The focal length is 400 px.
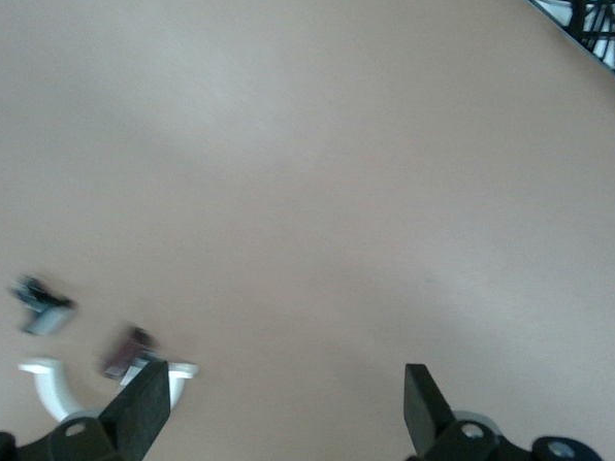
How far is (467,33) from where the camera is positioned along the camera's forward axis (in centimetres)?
44.6

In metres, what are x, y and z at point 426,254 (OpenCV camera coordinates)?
(0.141, 0.028, 0.470)

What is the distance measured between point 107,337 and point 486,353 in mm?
464

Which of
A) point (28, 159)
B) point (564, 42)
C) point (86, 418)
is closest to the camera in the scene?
point (86, 418)

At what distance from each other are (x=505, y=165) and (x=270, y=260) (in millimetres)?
294

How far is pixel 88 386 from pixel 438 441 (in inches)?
20.50

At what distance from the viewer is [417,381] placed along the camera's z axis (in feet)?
0.439

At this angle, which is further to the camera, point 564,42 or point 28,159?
point 28,159

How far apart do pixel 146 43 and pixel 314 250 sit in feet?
1.003

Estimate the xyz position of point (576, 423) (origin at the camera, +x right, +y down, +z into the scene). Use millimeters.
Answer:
(332, 239, 484)

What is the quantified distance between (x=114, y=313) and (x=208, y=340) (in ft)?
0.398

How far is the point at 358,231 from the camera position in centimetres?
47.0

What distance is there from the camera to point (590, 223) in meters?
0.461

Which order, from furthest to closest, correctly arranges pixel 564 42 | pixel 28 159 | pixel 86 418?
1. pixel 28 159
2. pixel 564 42
3. pixel 86 418

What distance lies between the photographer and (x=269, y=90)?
1.504ft

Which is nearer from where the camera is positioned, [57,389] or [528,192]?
[528,192]

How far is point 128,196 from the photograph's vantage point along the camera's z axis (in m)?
0.475

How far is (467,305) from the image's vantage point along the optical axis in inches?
18.67

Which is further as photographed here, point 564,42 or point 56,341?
point 56,341

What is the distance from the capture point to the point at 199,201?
0.473 metres

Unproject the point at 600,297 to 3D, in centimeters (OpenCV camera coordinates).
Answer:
(34.9, 8.0, 46.8)

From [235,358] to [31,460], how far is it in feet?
1.320

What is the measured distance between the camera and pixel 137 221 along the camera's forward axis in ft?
1.567
